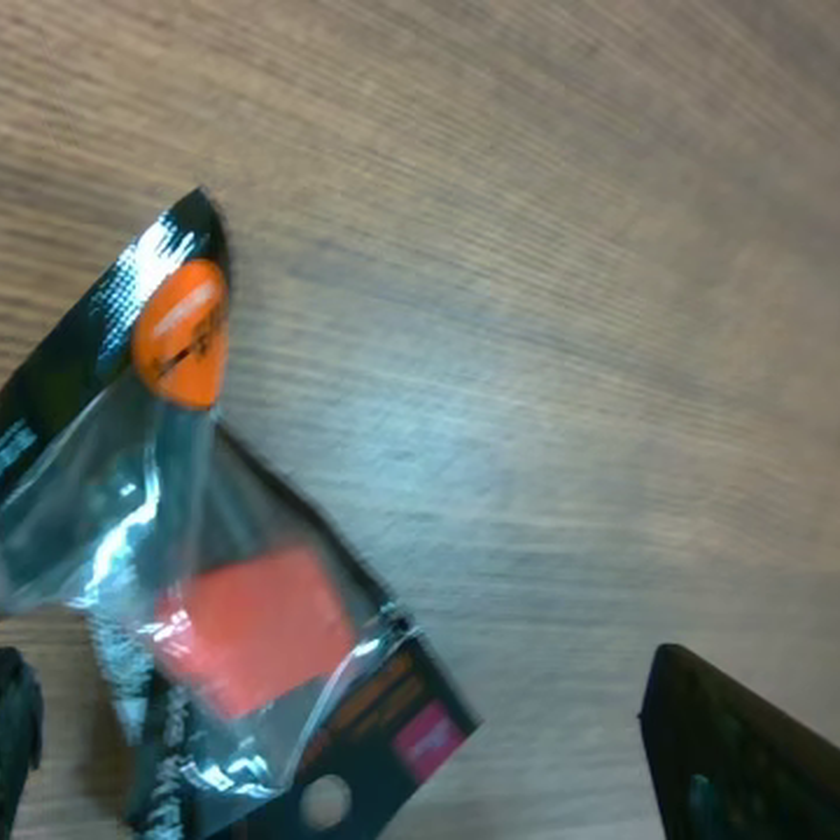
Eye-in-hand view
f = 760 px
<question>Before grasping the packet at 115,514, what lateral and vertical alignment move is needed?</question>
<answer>3.0 centimeters to the left, then 1.5 centimeters up</answer>
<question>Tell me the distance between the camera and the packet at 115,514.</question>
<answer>10.3 centimeters</answer>
